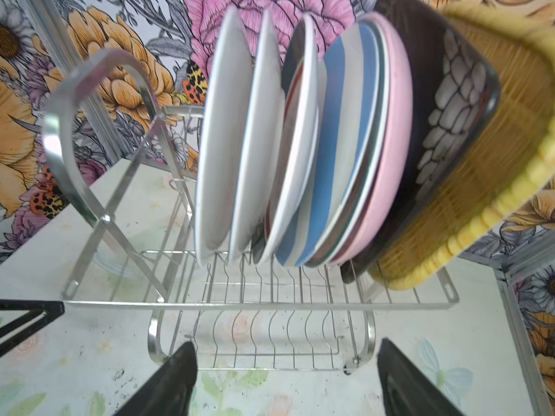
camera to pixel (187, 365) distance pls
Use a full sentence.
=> From the viewpoint of this photo, pixel (187, 365) is 8.3 centimetres away.
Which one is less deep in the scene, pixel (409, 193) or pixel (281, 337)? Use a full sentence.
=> In the depth comparison of pixel (409, 193) and pixel (281, 337), the closer one is pixel (409, 193).
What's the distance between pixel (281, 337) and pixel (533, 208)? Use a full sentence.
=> The distance separating pixel (281, 337) and pixel (533, 208) is roughly 61.0 centimetres.
